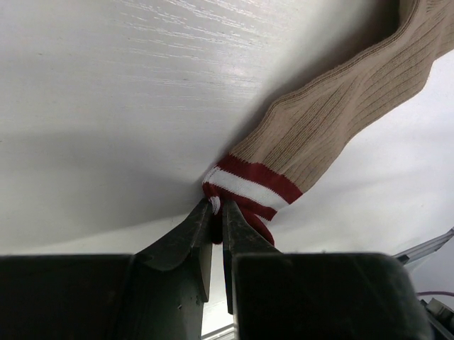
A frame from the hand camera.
- After rotating the image 180 degrees, would the sock located at (306,127) be shown lower than the red-white striped cuff located at (260,191)?
- yes
- With y measured upward from the image's bottom edge, which of the sock located at (306,127) or the red-white striped cuff located at (260,191) comes first when sorting by y ascending?
- the red-white striped cuff
